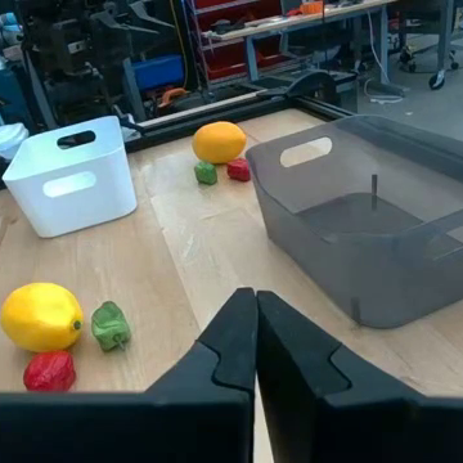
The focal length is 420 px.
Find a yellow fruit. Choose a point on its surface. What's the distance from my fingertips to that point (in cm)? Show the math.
Where the fingertips would meet: at (259, 305), depth ≈ 10.9 cm
Yellow fruit: at (41, 314), depth ≈ 30.0 cm
Ahead = object depth - fingertip depth = 30.0 - 10.9 = 19.1 cm
Right of the fingertips ≈ -13.9 cm
Down from the fingertips ≈ 3.9 cm
Distance = √(ahead² + right² + down²) = √(19.1² + (-13.9)² + 3.9²) = 23.9 cm
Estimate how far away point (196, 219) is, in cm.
46.5
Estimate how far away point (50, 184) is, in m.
0.46
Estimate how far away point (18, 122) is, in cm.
257.2
